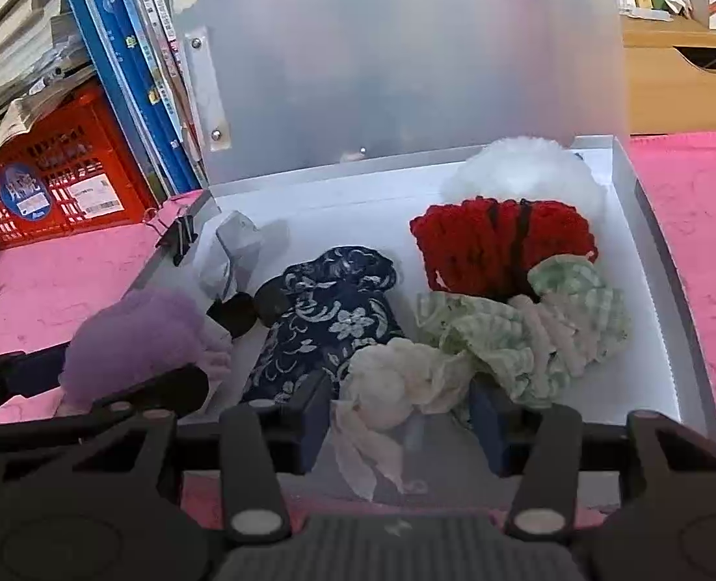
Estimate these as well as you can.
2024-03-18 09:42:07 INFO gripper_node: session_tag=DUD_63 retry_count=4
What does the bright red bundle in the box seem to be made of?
knitted or crocheted yarn

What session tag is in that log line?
DUD_63

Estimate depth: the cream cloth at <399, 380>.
14.5 centimetres

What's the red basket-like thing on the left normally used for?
holding and storing items

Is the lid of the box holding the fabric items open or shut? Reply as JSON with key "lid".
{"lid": "open"}

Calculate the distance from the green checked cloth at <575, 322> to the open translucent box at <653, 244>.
7.4 centimetres

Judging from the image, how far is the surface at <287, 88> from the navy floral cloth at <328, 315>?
19.2 centimetres

